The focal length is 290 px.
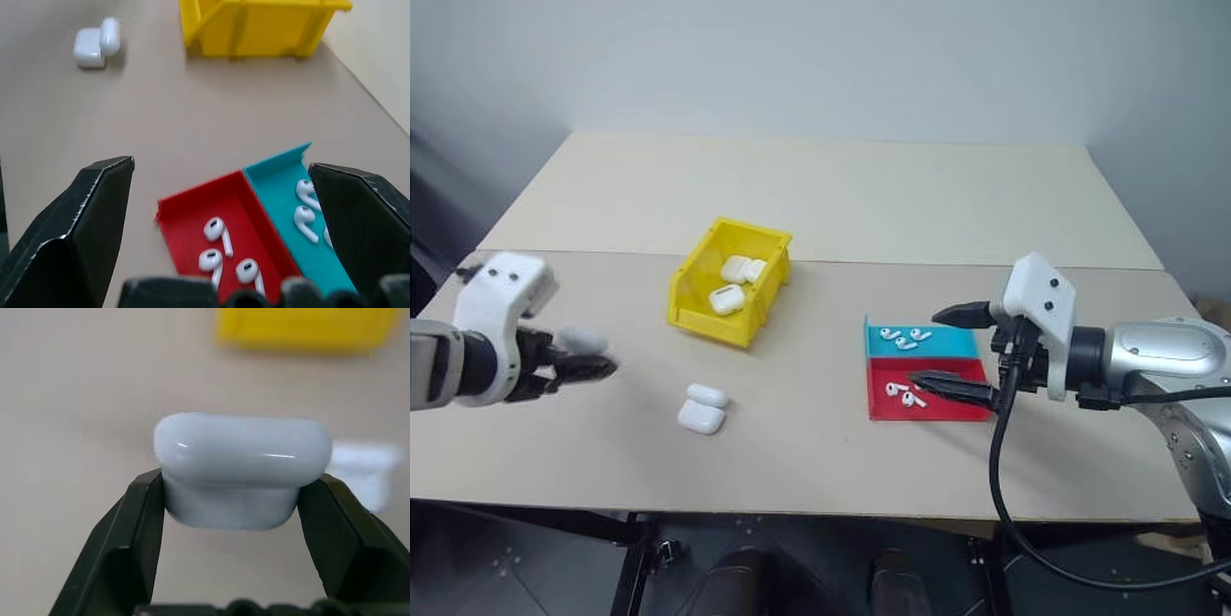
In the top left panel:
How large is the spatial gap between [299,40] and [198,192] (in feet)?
0.749

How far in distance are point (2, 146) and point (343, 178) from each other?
0.881 ft

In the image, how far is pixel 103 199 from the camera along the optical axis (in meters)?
0.071

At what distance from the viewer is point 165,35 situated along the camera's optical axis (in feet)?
1.134

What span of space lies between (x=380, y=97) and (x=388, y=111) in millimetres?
20

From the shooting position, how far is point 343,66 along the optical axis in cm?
35.1

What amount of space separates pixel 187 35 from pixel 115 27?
0.078 meters

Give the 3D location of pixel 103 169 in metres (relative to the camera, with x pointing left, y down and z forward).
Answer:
(0.027, 0.004, 0.076)

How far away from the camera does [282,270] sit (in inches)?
7.85

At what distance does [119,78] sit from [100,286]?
0.266 m

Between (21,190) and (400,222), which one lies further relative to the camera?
(21,190)

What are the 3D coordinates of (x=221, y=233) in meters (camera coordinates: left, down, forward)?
(-0.012, 0.060, 0.216)

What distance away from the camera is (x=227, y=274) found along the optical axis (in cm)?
20.4

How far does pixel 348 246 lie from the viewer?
79 millimetres

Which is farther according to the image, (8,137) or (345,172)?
(8,137)

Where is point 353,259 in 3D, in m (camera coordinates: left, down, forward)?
(-0.040, 0.028, 0.077)

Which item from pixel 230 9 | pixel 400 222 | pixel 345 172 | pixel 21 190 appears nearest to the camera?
pixel 400 222

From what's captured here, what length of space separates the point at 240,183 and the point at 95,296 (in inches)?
6.73

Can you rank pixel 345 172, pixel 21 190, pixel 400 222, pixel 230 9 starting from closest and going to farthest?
pixel 400 222, pixel 345 172, pixel 21 190, pixel 230 9

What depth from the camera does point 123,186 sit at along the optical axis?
0.089m

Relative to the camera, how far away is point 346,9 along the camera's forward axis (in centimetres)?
30.3

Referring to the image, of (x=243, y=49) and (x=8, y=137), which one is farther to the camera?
(x=243, y=49)

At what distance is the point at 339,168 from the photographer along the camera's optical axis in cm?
9.0
